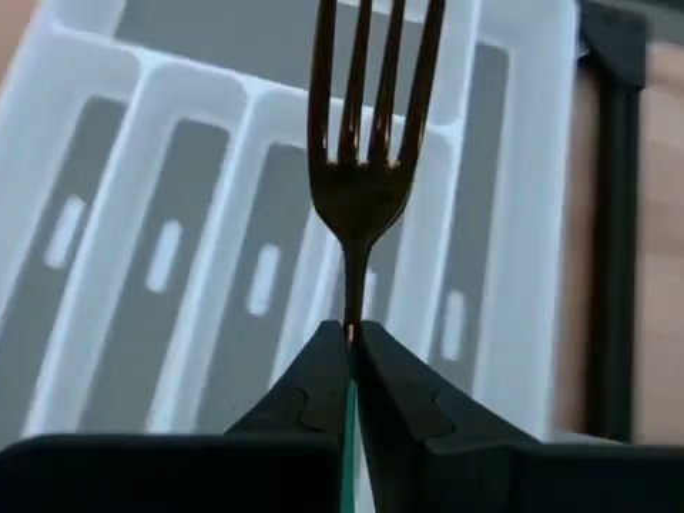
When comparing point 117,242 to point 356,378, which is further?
point 117,242

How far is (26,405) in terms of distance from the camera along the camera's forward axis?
22.3 cm

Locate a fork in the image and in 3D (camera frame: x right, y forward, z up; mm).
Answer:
(359, 193), at (4, 114, 15)

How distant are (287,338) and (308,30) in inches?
8.59

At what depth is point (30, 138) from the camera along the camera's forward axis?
0.25 metres

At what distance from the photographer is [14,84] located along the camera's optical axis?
0.777 ft

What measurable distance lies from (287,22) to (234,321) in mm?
215

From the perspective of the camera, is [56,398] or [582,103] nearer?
[56,398]

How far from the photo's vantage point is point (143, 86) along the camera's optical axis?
0.798ft

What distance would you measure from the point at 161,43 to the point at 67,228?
143 mm

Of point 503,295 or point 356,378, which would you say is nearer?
point 356,378

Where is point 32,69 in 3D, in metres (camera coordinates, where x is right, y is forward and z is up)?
(-0.174, 0.243, 0.105)

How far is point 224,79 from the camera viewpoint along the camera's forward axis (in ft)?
0.82

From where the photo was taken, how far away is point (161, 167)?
0.824ft

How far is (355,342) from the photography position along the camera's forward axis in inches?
3.75

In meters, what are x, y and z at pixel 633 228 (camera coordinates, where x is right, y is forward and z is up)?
(0.186, 0.311, 0.018)

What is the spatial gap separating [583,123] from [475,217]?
0.399 ft

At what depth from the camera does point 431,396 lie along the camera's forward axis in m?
0.07
